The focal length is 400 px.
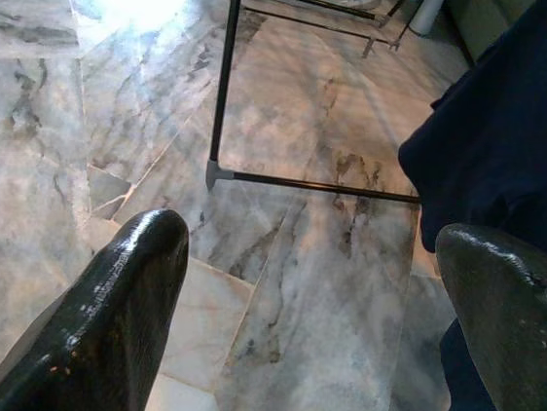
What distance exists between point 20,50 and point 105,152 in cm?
34.4

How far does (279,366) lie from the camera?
68.6 centimetres

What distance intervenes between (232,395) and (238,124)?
0.599 m

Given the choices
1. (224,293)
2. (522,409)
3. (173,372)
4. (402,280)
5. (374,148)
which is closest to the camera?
(522,409)

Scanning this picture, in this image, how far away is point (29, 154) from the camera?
78.8 centimetres

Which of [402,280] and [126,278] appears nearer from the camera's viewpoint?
[126,278]

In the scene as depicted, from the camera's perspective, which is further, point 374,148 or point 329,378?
point 374,148

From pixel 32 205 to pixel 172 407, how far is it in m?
0.442

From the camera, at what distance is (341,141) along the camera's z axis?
100.8 centimetres

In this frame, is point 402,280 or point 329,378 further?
point 402,280

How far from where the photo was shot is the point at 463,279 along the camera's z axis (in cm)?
8.7

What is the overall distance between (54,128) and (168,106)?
0.803 ft

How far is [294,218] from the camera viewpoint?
2.796ft

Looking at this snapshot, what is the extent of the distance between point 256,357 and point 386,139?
671mm

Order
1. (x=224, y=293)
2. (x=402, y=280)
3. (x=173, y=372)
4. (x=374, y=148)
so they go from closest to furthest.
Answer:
(x=173, y=372)
(x=224, y=293)
(x=402, y=280)
(x=374, y=148)

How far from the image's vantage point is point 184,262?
0.099 metres

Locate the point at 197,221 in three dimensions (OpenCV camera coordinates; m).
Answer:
(-0.153, 0.033, 0.794)

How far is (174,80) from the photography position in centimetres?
98.1

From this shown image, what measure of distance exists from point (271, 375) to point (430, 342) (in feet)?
1.115

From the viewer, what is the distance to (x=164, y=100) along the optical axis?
0.940 m

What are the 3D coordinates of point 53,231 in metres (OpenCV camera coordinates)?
(-0.397, 0.047, 0.718)

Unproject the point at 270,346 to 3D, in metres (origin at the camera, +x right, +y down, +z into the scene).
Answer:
(-0.006, 0.253, 0.700)

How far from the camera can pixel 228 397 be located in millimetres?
641
